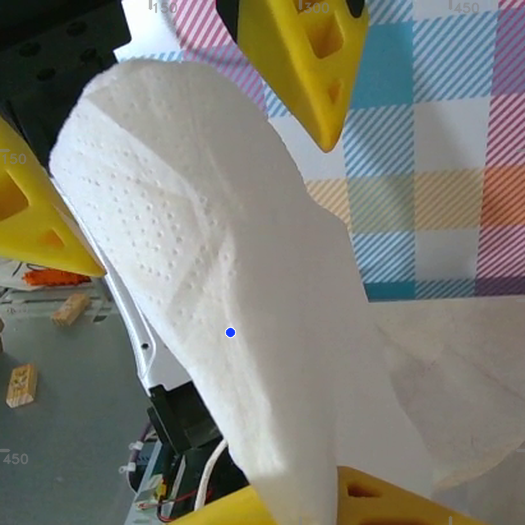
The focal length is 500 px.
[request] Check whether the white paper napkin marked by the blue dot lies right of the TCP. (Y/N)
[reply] N
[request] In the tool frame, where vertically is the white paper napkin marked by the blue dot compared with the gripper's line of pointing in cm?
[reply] up: 4.2
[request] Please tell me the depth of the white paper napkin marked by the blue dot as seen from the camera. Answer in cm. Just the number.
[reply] 6.2
